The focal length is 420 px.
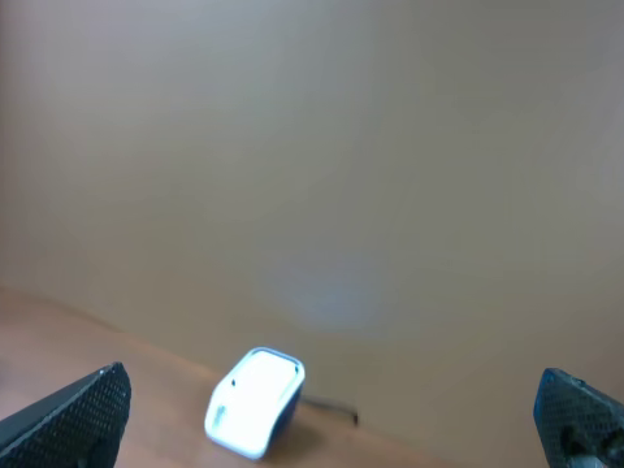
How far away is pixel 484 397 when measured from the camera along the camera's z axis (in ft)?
1.929

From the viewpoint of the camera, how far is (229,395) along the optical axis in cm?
53.8

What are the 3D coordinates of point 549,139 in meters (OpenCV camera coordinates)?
(0.323, -0.128, 0.555)

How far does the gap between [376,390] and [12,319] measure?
24.97 inches

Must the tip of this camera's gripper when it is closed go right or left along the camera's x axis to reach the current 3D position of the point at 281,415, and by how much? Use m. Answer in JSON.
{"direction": "left", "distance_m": 0.043}

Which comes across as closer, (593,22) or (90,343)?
(593,22)

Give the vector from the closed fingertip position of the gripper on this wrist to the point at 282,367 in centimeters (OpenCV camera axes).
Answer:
(-4.5, 15.4, 50.4)

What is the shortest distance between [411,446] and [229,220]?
457 millimetres

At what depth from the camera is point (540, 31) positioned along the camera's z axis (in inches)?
21.90

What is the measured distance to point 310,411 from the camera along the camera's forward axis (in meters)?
0.665

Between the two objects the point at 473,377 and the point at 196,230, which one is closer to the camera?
the point at 473,377

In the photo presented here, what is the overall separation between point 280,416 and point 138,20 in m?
0.720

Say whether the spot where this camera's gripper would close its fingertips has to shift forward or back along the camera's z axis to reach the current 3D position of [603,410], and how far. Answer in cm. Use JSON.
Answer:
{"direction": "back", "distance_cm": 2.5}

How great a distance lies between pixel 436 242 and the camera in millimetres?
609

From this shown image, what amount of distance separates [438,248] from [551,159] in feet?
0.638

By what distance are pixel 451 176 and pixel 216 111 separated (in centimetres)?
40.5

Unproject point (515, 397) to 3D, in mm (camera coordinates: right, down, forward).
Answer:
(285, 228, 574)

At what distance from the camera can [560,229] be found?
1.811ft

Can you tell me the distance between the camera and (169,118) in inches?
29.78

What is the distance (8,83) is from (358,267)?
2.682ft

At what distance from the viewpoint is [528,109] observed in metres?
0.563

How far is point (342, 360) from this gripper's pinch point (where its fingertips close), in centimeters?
59.0

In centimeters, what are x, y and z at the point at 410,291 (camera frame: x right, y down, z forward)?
(14.7, 8.6, 62.3)

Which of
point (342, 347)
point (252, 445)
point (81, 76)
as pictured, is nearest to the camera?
point (252, 445)

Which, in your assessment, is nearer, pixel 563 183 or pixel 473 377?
pixel 563 183

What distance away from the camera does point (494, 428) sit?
0.583m

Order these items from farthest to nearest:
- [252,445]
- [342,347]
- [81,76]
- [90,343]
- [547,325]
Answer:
[81,76] > [90,343] > [342,347] > [547,325] > [252,445]
